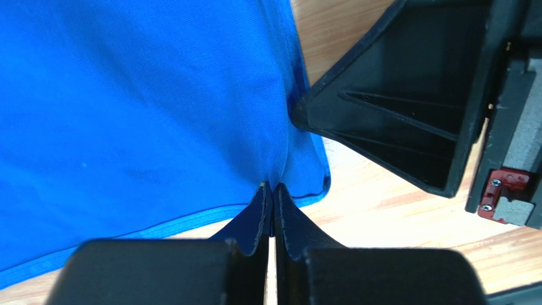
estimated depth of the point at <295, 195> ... 16.9 cm
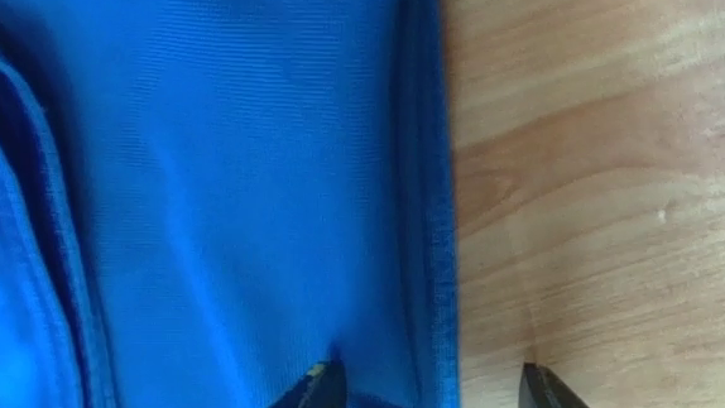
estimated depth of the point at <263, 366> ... 15.5 cm
